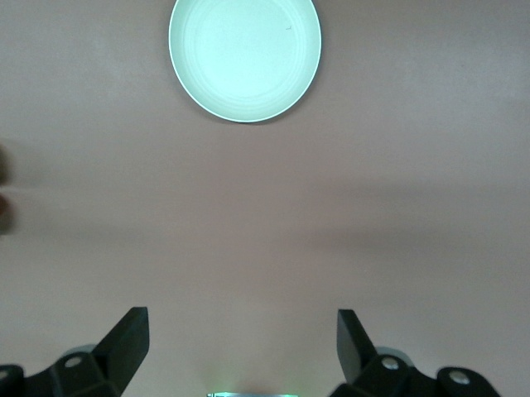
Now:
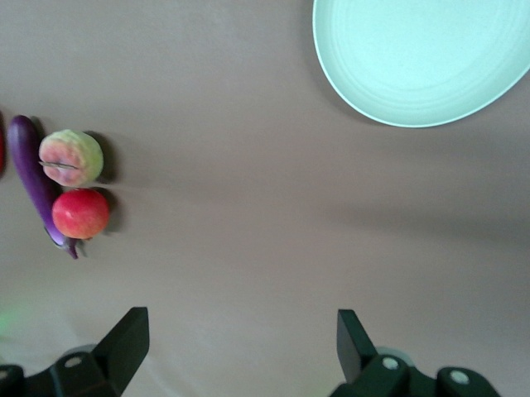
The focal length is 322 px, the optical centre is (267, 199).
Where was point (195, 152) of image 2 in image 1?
[85, 152]
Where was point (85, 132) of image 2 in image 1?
out of view
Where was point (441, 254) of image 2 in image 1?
[287, 218]
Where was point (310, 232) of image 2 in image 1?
[188, 213]
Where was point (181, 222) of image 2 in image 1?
[74, 216]
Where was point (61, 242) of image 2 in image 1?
out of view
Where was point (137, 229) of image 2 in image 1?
[29, 228]
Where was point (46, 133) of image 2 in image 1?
out of view
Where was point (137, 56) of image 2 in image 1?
[27, 71]
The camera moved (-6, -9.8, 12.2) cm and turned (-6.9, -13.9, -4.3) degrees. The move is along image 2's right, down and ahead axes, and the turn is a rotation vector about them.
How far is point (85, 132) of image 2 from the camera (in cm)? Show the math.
Same point in image 1: out of view, so can't triangulate
Estimated depth ≈ 48.3 cm
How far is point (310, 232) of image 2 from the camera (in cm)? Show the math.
Same point in image 1: (188, 213)
Lens distortion: small
Corrected for the turn = (188, 213) rotated by (6.9, 13.9, 4.3) degrees = (268, 171)
Shift in y = 171 − 232 = -61 px
Pixels from centre = 171 − 199 = -28 px
Depth = (focal length × move down − pixels from centre × move ahead) ÷ shift = (322 × (-9.8) − (-28) × 12.2) ÷ (-61) = (-3155.6 − (-341.6)) ÷ (-61) = -2814 ÷ (-61) = 46.1 cm
